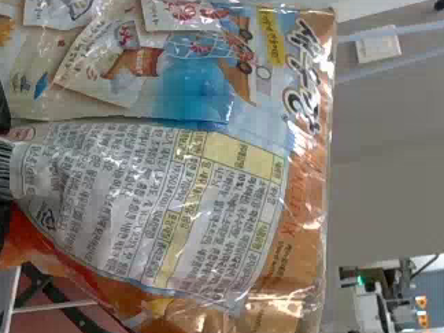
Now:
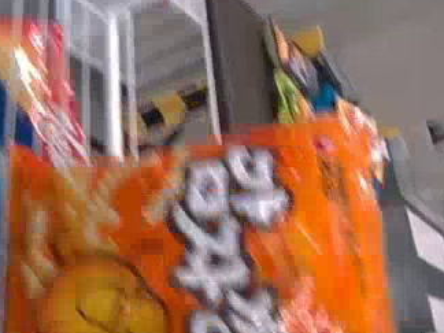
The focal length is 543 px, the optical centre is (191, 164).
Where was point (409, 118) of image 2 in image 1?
[334, 259]
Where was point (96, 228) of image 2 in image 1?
out of view
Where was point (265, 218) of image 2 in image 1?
out of view
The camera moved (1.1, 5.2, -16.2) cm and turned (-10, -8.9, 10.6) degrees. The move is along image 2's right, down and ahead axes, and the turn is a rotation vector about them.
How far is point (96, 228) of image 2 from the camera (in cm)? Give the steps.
In image 1: out of view, so can't triangulate
Estimated depth ≈ 30.1 cm
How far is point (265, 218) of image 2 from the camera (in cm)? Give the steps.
In image 1: out of view, so can't triangulate
Estimated depth ≈ 29.2 cm
